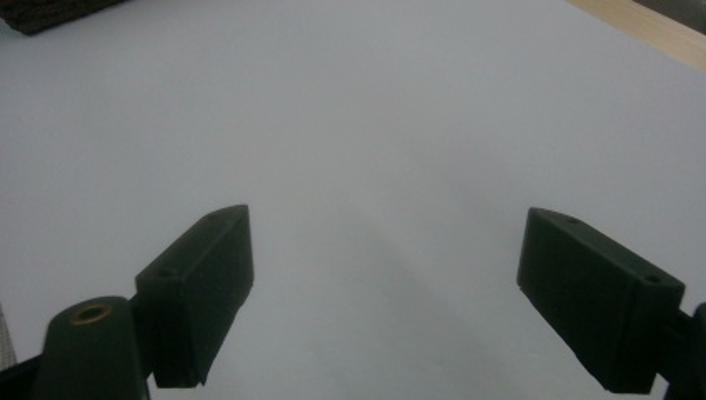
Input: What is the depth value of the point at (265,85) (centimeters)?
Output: About 29 cm
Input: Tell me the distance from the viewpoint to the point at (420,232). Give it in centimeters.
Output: About 22 cm
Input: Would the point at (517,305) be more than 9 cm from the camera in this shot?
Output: Yes
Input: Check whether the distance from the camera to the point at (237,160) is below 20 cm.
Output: No
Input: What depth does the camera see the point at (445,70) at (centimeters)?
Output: About 30 cm
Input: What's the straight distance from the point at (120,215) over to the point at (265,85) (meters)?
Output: About 0.14 m
